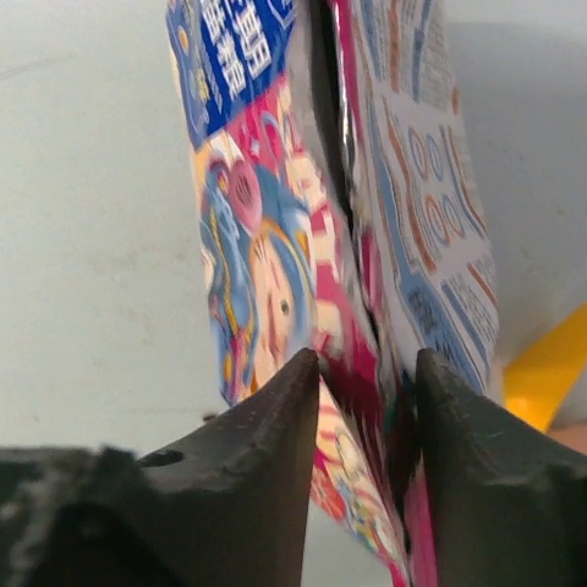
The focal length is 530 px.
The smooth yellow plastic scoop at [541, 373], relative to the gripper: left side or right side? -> right
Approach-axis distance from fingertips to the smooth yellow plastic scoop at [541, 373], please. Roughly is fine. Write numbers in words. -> thirteen centimetres
